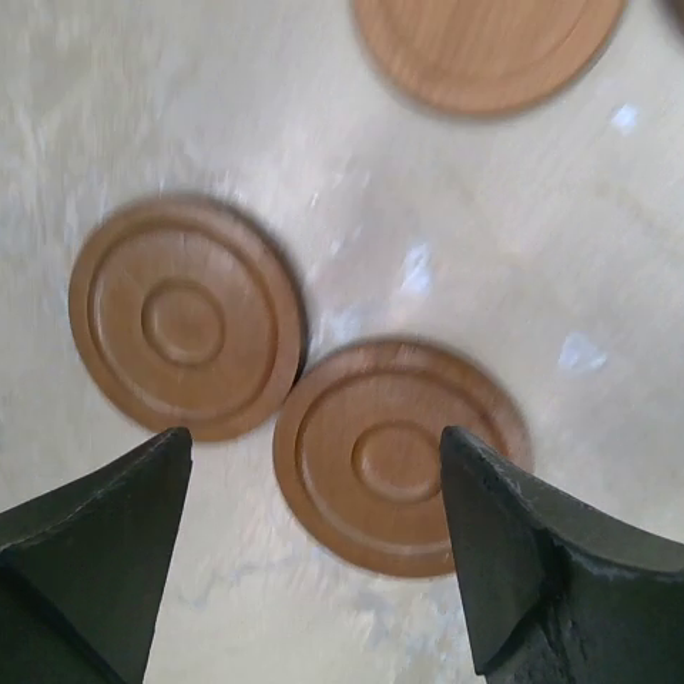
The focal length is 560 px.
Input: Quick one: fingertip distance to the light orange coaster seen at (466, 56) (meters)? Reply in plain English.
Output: The Euclidean distance from the gripper fingertips to the light orange coaster seen at (466, 56) is 0.138 m.
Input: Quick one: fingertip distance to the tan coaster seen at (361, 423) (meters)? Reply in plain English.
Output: The Euclidean distance from the gripper fingertips to the tan coaster seen at (361, 423) is 0.086 m.
